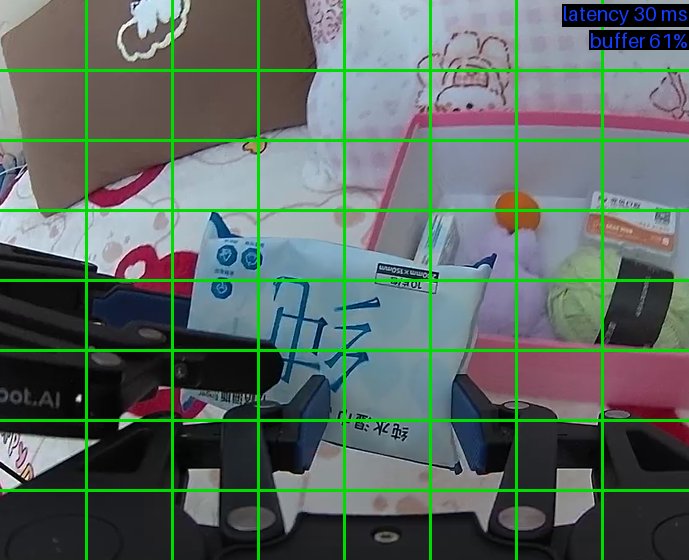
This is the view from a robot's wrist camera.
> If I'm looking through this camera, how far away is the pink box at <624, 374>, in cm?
24.1 cm
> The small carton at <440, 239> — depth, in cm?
37.8 cm
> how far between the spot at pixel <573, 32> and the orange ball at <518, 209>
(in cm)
18.1 cm
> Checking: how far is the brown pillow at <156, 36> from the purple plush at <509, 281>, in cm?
50.8 cm
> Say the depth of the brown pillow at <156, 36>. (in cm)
49.1 cm
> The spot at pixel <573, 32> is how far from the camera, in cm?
33.9 cm
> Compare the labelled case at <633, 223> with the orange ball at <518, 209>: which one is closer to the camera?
the labelled case
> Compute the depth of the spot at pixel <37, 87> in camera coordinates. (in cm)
60.0 cm
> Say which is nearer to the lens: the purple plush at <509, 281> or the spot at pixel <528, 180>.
the purple plush at <509, 281>
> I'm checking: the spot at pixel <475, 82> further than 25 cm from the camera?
yes
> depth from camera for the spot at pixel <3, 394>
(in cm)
7.2 cm
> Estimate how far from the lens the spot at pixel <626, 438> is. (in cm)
7.1 cm
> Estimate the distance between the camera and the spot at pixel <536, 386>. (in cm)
29.8 cm
